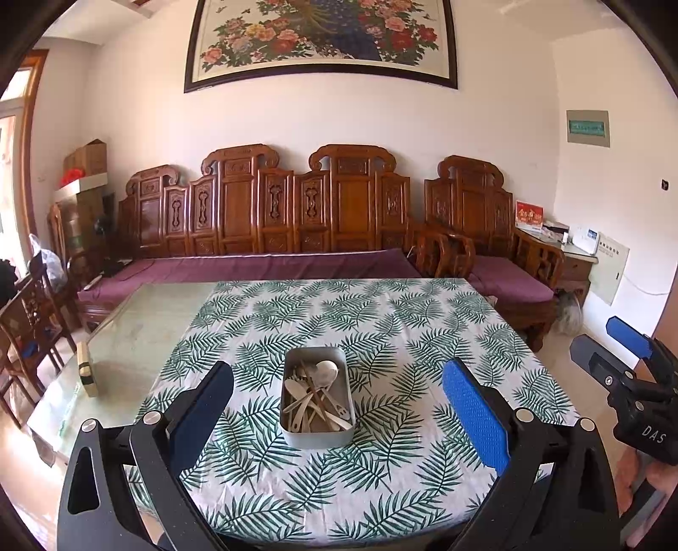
camera proximity the spot at x=479, y=211 vs the spot at x=398, y=393 - the spot at x=398, y=393
the spot at x=431, y=200 depth from viewpoint - 1.49 m
the spot at x=511, y=196 z distance from camera - 1.46 m
the spot at x=488, y=172 z-depth - 1.42 m
the spot at x=499, y=133 depth from viewpoint - 1.33 m
estimated depth of the spot at x=215, y=197 - 1.43 m
